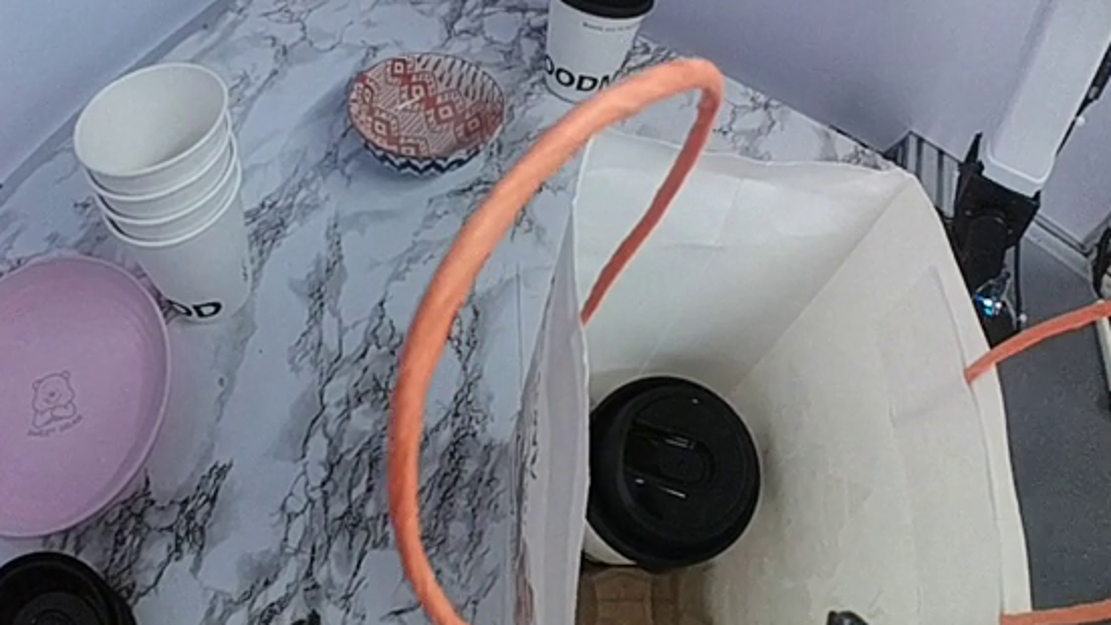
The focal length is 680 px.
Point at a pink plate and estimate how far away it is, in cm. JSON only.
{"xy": [47, 382], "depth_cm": 36.3}
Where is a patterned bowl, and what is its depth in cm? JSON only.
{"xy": [424, 109], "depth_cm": 53.4}
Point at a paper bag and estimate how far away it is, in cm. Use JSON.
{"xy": [791, 287], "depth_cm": 26.8}
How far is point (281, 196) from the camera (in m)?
0.483
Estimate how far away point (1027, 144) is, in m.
0.413
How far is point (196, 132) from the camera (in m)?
0.338
